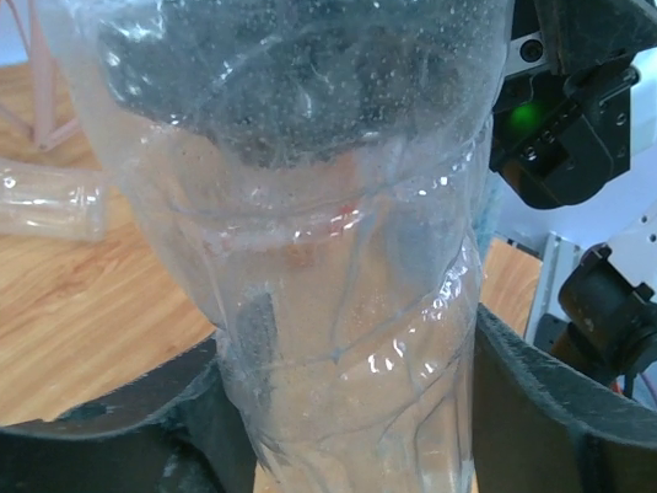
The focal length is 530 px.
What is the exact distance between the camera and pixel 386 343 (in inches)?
3.66

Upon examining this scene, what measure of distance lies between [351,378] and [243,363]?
0.76 inches

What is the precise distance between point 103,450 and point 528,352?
0.258 feet

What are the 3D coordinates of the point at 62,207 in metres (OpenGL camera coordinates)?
(-0.216, 0.032, -0.451)

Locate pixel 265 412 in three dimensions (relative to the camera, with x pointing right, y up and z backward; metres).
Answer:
(-0.012, -0.031, -0.101)

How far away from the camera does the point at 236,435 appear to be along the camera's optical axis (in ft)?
0.348

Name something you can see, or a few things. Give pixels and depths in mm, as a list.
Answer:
- bottle (335, 257): 83 mm

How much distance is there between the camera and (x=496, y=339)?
4.34 inches

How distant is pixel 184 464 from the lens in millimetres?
79

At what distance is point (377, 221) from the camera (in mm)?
82

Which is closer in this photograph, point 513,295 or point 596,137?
point 596,137

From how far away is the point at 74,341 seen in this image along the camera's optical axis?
406mm

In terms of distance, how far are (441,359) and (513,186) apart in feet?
0.613

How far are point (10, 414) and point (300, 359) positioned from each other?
33.5cm

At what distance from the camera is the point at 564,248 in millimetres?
730

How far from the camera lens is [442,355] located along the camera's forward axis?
0.330 ft

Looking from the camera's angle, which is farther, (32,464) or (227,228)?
(227,228)

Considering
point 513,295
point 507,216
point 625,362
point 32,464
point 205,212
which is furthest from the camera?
point 507,216
